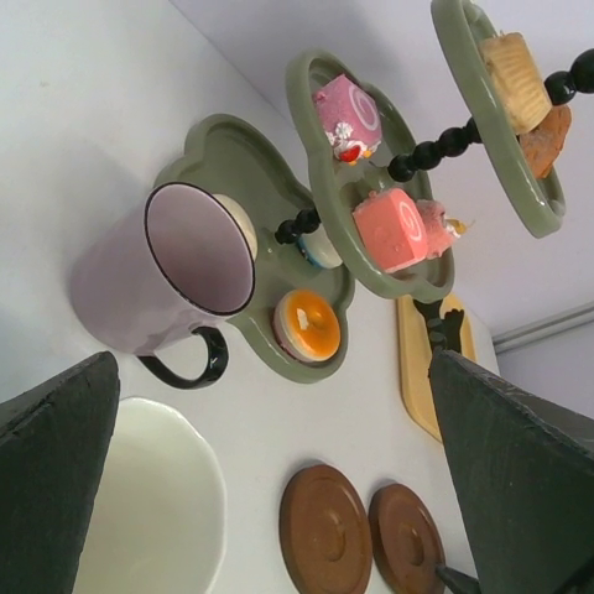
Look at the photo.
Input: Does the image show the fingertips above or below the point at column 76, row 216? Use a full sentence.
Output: The fingertips appear below the point at column 76, row 216 in the image.
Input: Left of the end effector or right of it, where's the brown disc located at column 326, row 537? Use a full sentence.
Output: For alignment with the brown disc located at column 326, row 537, the direction of travel is right.
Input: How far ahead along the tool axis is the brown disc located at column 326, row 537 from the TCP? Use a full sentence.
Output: The forward distance from the fingertips along the gripper's axis to the brown disc located at column 326, row 537 is 0.041m.
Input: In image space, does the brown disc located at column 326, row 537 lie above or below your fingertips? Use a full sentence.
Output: The brown disc located at column 326, row 537 appears below the fingertips in the 2D image.
